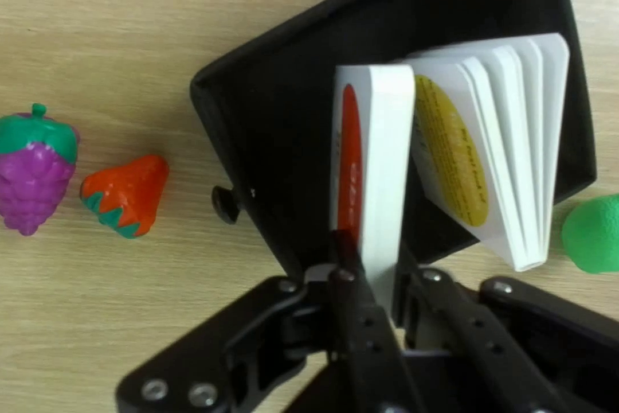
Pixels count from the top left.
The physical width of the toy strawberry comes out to 4.2 centimetres.
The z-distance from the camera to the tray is 26.3 centimetres.
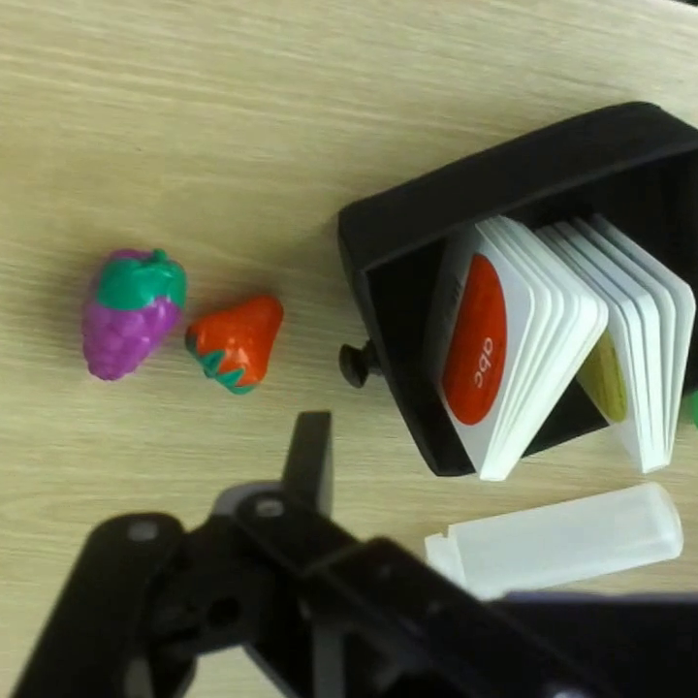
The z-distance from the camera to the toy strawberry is 34.5 centimetres.
